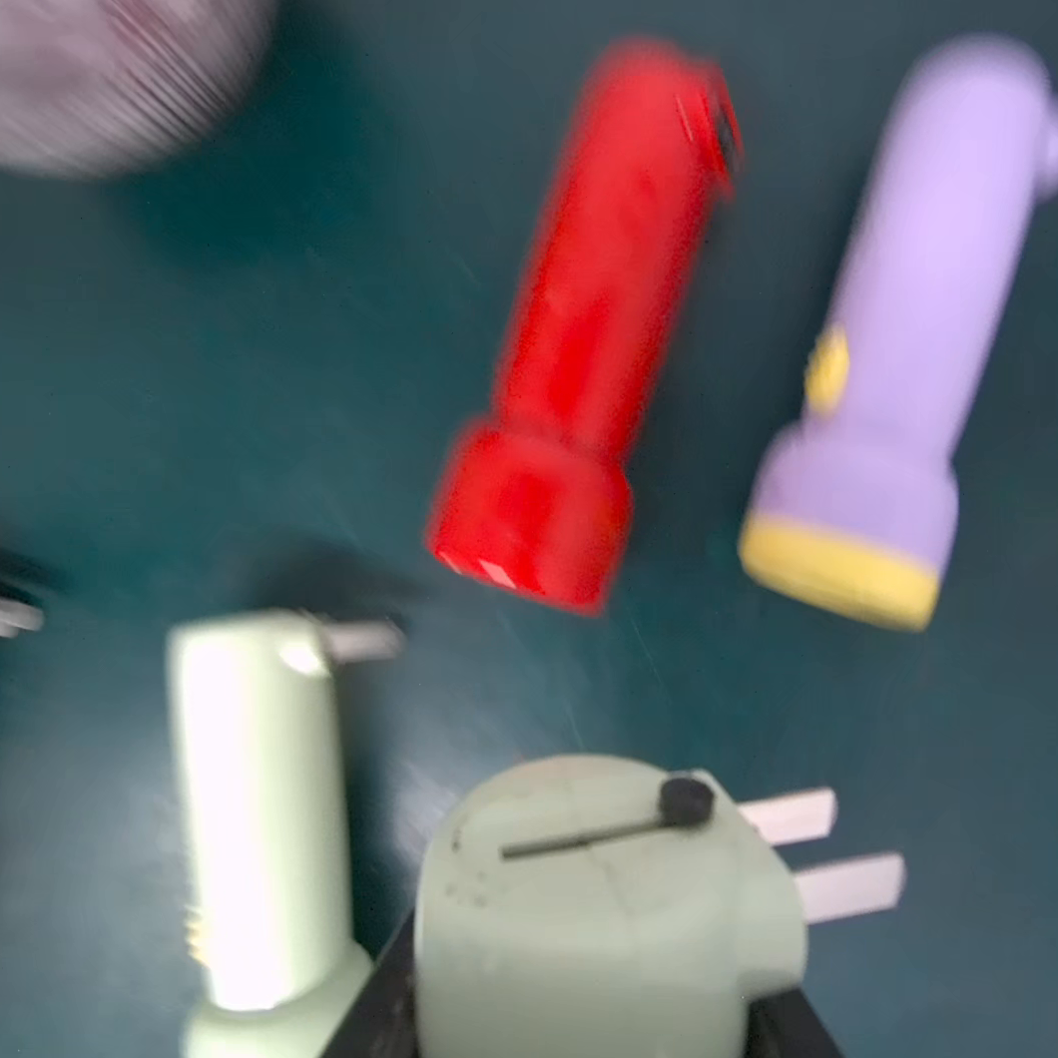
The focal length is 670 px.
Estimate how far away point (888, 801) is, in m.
0.19
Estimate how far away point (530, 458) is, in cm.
15.2
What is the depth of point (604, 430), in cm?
15.6
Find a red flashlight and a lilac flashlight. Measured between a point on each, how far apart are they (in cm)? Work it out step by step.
Red flashlight: pixel (535, 497), depth ≈ 15.2 cm
Lilac flashlight: pixel (854, 501), depth ≈ 15.0 cm
Offset across the image ≈ 7.1 cm
Depth offset = 15.2 - 15.0 = 0.2 cm
Distance = sqrt(offset across the image^2 + depth offset^2) = sqrt(7.1^2 + 0.2^2) = 7.1 cm
